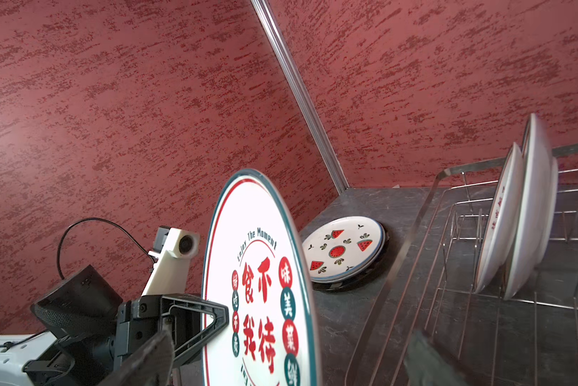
If the gripper were to line up with the red-character plate at x=261, y=359, would it shift left or right? left
Tell me how far into the scene the dish rack at x=545, y=344 sits, measured from the camera. 26.0 centimetres
Measured only along the gripper's pointing direction, how far away from the fingertips is the red-character plate at x=261, y=359? 3.7 centimetres
Please give the horizontal and the vertical move that line up the jaws with the dish rack at x=545, y=344. 28.3 centimetres right, 15.4 centimetres down
